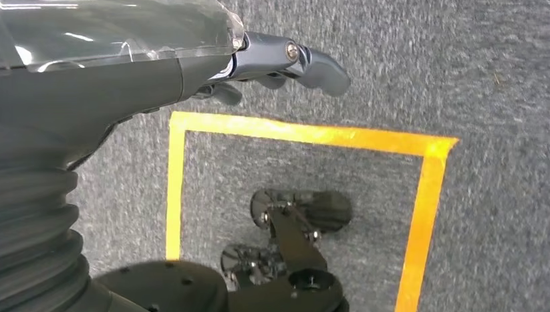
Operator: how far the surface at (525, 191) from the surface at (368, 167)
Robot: 16.6 cm
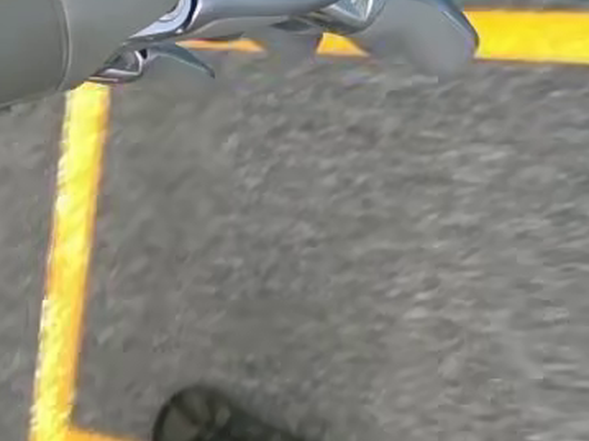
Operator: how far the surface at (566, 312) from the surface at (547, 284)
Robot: 1.6 cm
